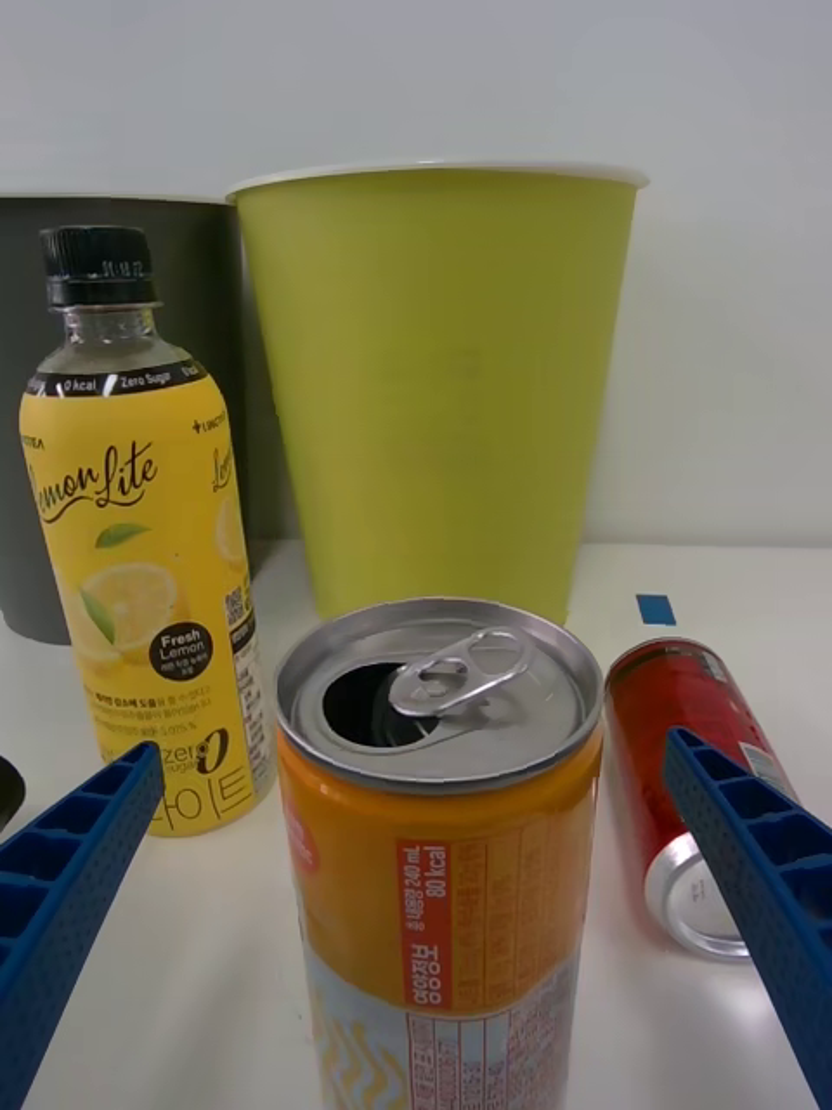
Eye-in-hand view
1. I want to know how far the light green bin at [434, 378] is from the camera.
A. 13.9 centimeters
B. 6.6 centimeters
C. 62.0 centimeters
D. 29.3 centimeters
D
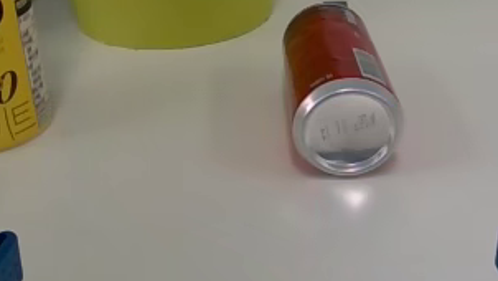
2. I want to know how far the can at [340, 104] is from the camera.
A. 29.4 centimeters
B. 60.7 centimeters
A
